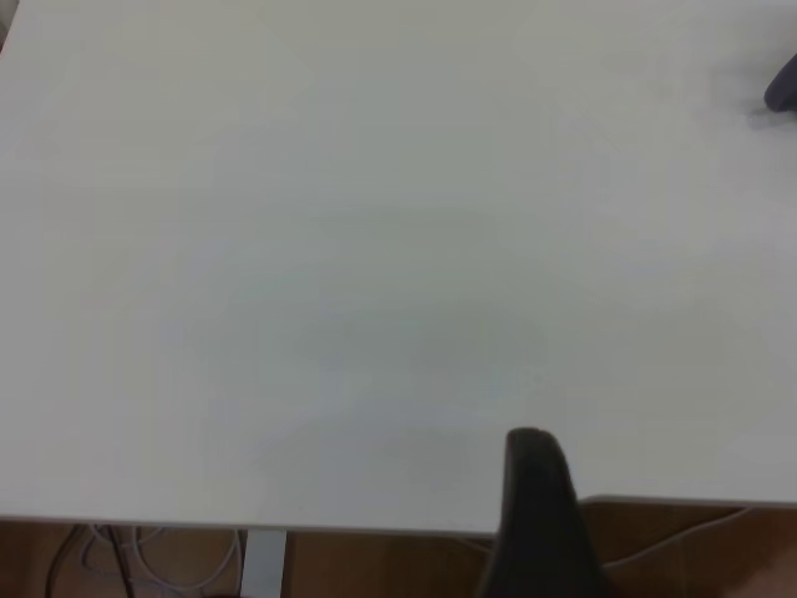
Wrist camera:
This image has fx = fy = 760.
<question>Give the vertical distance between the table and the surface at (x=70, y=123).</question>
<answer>0.0 cm</answer>
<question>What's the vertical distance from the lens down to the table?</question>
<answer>47.0 cm</answer>
